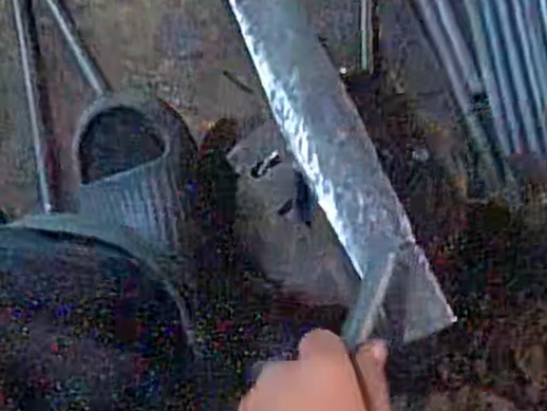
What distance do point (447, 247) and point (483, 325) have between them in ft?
0.169

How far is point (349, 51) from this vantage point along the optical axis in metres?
0.469

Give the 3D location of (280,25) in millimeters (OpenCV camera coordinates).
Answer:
(5, -109, 475)

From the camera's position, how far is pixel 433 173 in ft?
1.453

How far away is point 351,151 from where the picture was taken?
0.452 m

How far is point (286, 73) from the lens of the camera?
46.8cm

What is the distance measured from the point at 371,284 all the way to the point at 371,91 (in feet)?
0.406

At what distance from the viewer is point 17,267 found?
485mm

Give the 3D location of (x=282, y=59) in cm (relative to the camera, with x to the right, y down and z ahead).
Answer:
(0.6, -8.8, 47.0)

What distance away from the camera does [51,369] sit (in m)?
0.462

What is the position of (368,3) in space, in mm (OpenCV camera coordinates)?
(57, -121, 466)

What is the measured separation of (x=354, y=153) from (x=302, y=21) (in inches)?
3.49

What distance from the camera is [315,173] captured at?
451 mm

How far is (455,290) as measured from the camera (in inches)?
16.57

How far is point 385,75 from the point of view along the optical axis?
46.1cm

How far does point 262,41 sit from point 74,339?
221mm

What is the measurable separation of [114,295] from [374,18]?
245 millimetres
